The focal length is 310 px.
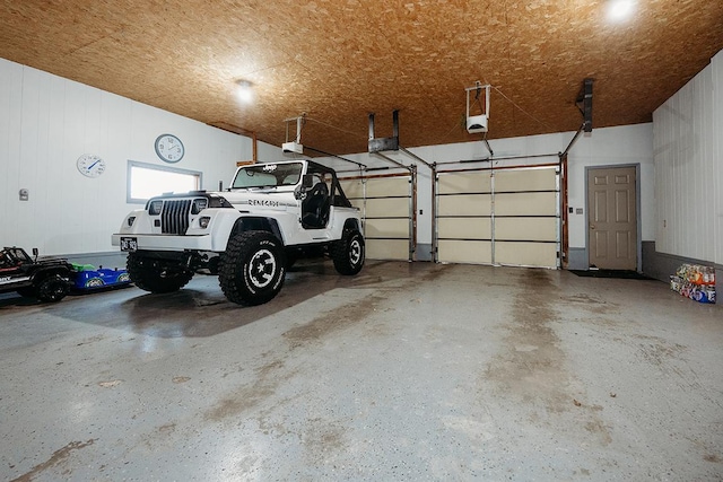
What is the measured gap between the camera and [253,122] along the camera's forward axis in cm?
712

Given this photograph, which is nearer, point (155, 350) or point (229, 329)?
point (155, 350)

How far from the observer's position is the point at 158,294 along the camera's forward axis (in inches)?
181

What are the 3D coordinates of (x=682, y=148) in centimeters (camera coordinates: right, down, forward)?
(536, -154, 523)

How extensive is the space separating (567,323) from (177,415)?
3.48m

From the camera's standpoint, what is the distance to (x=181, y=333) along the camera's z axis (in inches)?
116

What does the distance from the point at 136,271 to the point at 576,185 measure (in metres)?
9.05

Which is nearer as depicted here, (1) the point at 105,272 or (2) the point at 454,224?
(1) the point at 105,272

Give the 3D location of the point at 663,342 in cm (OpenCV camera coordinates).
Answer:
(260, 88, 271)

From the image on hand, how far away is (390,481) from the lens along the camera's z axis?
1.22 m

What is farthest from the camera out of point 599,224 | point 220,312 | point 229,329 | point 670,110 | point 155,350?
point 599,224

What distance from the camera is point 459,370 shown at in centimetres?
216

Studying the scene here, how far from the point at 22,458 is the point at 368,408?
1537mm

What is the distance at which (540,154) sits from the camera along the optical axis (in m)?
7.87

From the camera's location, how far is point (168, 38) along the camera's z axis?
388cm

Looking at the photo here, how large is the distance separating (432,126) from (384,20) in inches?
157

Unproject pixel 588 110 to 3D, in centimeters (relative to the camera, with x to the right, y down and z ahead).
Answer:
(366, -211, 507)

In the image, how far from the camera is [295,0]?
3174 mm

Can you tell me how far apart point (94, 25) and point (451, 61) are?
4.39m

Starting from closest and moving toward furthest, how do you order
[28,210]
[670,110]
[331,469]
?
[331,469] < [28,210] < [670,110]

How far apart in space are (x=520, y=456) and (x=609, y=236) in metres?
7.88

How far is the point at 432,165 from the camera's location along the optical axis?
894 centimetres
